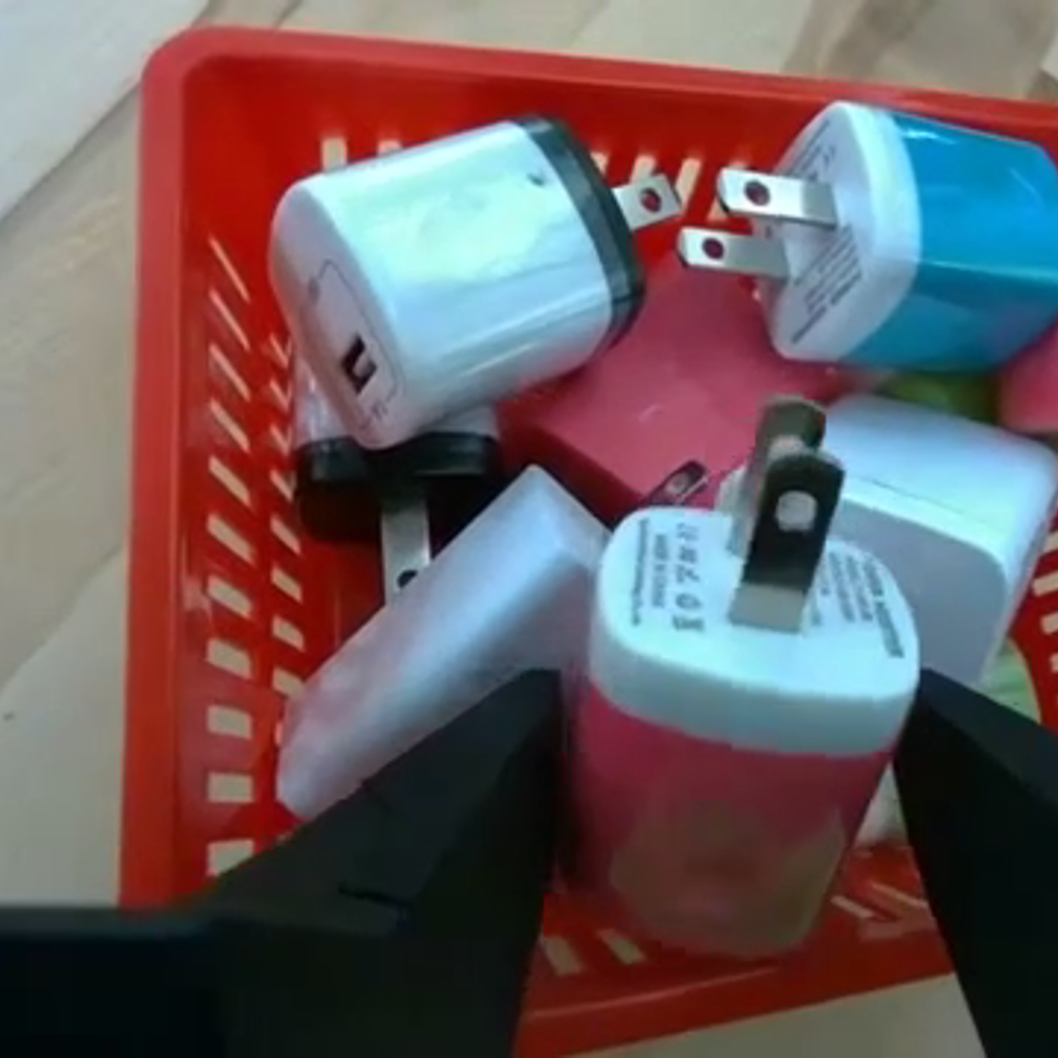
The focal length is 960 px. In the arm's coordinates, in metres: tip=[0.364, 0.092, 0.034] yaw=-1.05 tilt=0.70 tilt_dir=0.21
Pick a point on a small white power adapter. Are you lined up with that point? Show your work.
Small white power adapter: at (456, 268)
Going straight down, the gripper lands at: (734, 704)
Gap right in the picture ≈ -0.035 m
Gap up in the picture ≈ 0.041 m
Picture right, in the arm's axes = (cos(yaw), sin(yaw)) = (cos(-1.05), sin(-1.05)) = (0.498, -0.867)
Picture up, in the arm's axes = (-sin(yaw), cos(yaw)) = (0.867, 0.498)
Move = gap right · picture right + gap up · picture up = -0.035 · (0.498, -0.867) + 0.041 · (0.867, 0.498) = (0.018, 0.051) m
Target = tip + move = (0.364, 0.092) + (0.018, 0.051) = (0.382, 0.143) m
Distance to move = √(0.018² + 0.051²) = 0.054 m
Lined up (within 0.02 m)? 0.054 ≥ 0.02, so no
